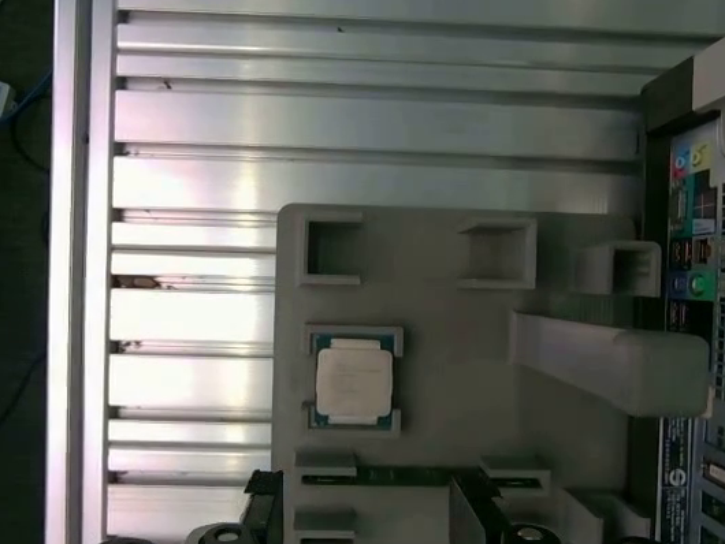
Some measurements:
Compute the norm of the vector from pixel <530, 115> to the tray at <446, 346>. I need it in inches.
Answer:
5.9 in
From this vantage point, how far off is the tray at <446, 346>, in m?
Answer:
0.325 m
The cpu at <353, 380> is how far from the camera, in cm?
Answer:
30.6 cm
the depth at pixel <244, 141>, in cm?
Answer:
32.3 cm
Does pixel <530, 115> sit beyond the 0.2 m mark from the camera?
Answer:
yes
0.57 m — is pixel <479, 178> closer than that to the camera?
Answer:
yes
